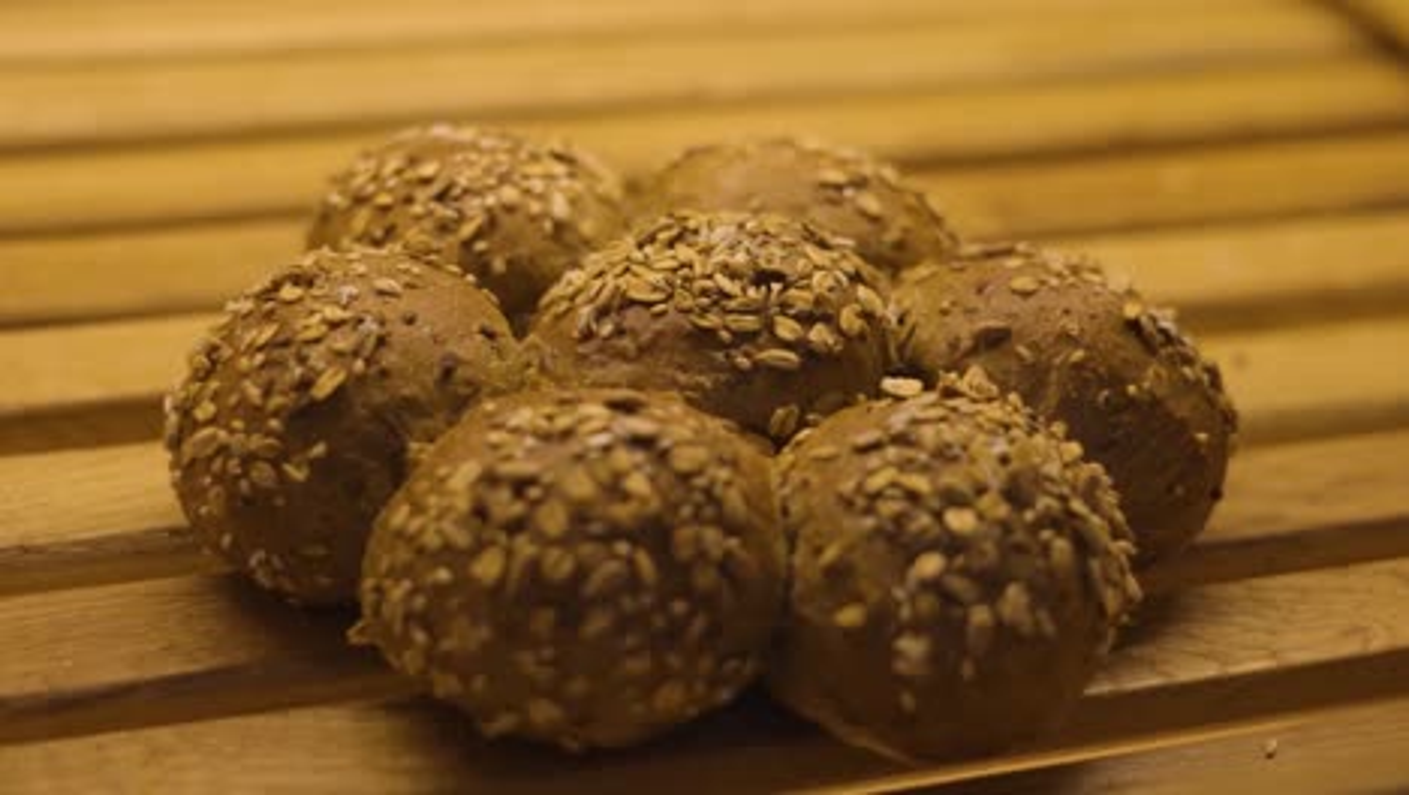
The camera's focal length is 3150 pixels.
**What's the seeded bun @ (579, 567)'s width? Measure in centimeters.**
7.2 centimeters wide.

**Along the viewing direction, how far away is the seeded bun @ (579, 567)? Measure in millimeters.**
The depth is 531 millimeters.

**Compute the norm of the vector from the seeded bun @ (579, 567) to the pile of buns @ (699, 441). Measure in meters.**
Straight line: 0.034 meters.

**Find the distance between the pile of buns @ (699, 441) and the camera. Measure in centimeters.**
Maybe 54.9 centimeters.

